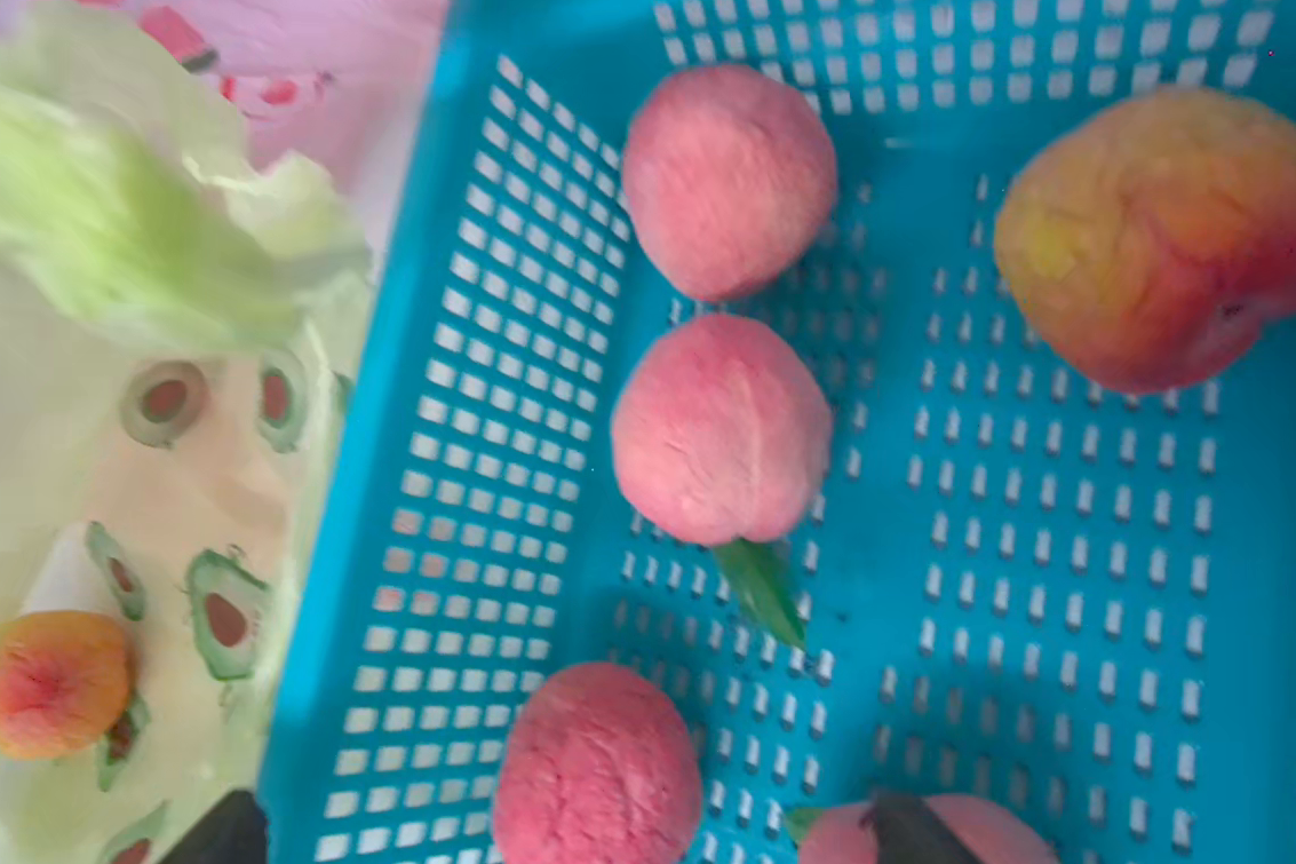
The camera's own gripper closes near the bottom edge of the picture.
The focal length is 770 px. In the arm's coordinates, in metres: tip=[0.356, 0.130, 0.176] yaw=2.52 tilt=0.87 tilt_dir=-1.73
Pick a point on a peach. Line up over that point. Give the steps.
Peach: at (49, 683)
Going straight down, the gripper lands at: (815, 724)
Error right in the image ≈ -0.339 m
Error up in the image ≈ 0.003 m
Image right, in the arm's axes = (cos(yaw), sin(yaw)) = (cos(2.52), sin(2.52)) = (-0.813, 0.582)
Image up, in the arm's axes = (-sin(yaw), cos(yaw)) = (-0.582, -0.813)
Move = error right × image right + error up × image up = -0.339 × (-0.813, 0.582) + 0.003 × (-0.582, -0.813) = (0.274, -0.200) m
Goal = tip + move = (0.356, 0.130) + (0.274, -0.200) = (0.630, -0.070) m
Length of the move = √(0.274² + (-0.200)²) = 0.339 m
Lined up to begin with (within 0.02 m)? 0.339 ≥ 0.02, so no
